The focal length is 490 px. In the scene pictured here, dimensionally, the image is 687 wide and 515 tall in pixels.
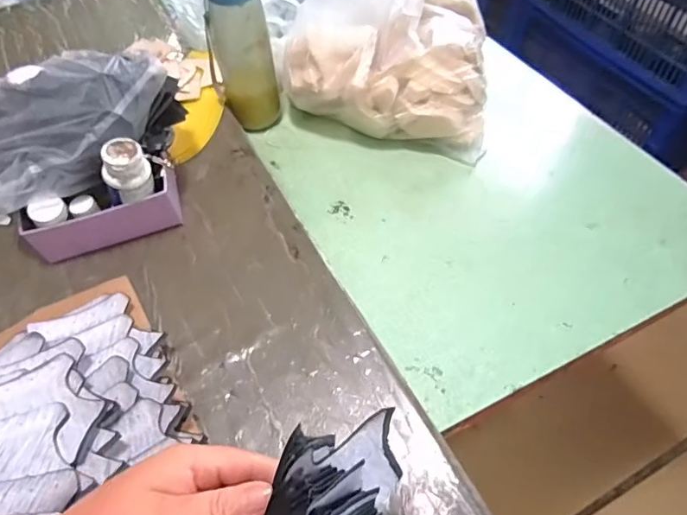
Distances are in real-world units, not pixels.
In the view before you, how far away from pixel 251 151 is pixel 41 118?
0.803ft

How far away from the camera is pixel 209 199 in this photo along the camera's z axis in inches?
24.02

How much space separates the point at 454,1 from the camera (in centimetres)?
76.2

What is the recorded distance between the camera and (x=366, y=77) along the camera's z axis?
2.098 ft

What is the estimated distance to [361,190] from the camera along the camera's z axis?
2.206ft

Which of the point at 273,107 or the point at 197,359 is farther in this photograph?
the point at 273,107

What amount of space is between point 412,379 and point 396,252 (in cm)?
16.6

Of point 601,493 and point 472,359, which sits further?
point 601,493

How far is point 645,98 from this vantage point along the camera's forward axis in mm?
1380

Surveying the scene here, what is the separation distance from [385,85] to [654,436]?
1.135 metres

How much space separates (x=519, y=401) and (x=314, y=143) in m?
0.876

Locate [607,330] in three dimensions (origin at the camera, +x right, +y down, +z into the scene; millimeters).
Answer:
(282, 78, 538)

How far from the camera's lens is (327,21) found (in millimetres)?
676

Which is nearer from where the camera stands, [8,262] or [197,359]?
[197,359]

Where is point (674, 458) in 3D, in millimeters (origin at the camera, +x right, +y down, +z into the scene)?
(740, 451, 1132)

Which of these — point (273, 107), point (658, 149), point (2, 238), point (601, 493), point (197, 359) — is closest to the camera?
point (197, 359)

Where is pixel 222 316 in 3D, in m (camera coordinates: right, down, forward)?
(-0.128, 0.062, 0.511)

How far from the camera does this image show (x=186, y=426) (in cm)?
44.0

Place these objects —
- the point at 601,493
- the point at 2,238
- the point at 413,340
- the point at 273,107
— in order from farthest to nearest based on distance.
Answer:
the point at 601,493, the point at 273,107, the point at 2,238, the point at 413,340

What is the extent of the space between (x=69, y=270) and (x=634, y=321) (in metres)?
0.637

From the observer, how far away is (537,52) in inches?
63.31

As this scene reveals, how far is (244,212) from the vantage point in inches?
23.18

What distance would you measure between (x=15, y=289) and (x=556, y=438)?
1.171m
